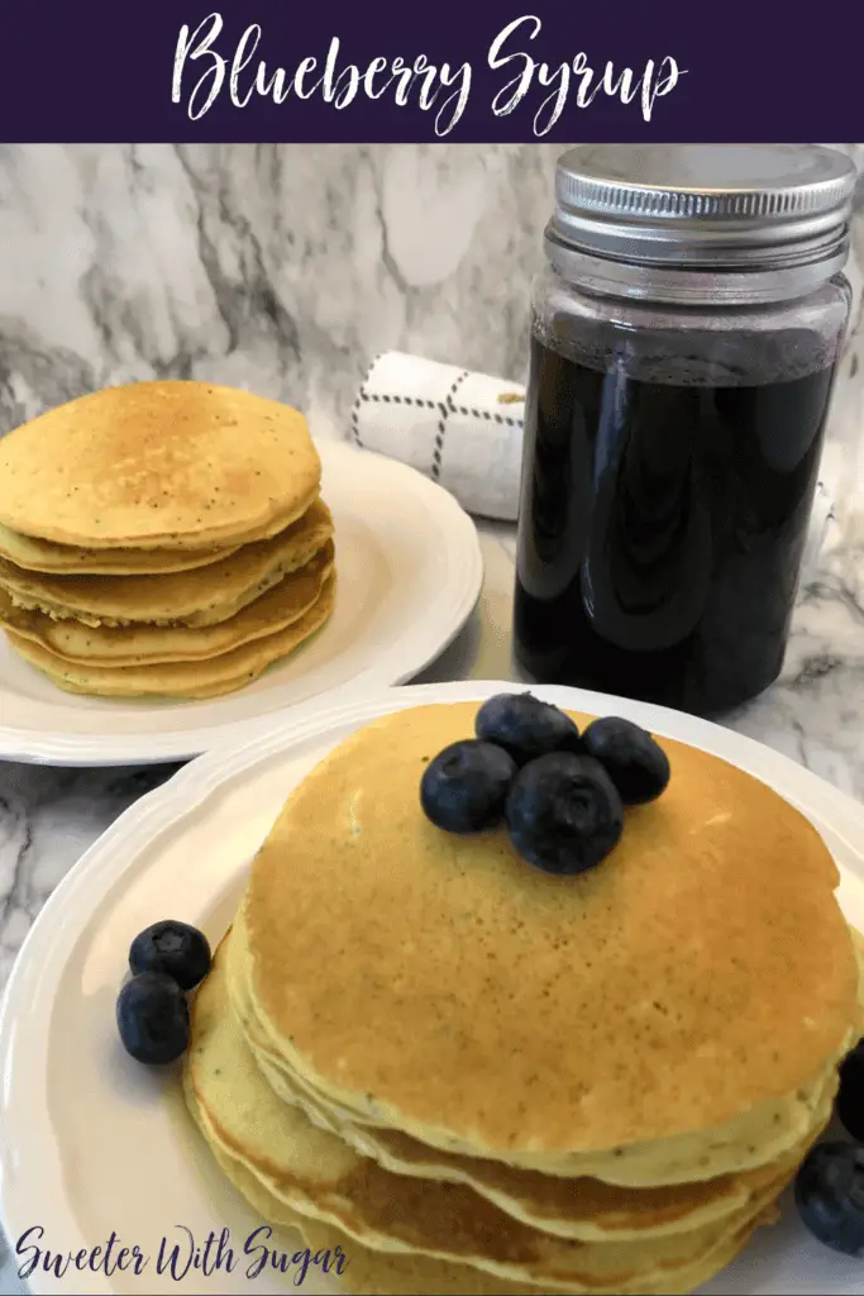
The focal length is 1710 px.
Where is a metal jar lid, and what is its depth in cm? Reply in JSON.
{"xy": [705, 204], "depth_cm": 35.4}
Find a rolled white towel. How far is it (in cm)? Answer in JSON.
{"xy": [476, 437], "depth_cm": 54.1}
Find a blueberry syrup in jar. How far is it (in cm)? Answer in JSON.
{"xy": [673, 433], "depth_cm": 38.2}
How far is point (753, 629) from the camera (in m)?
0.420
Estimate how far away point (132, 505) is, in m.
0.425
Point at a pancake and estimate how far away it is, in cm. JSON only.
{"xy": [530, 1187], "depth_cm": 29.3}
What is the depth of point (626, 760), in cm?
31.6
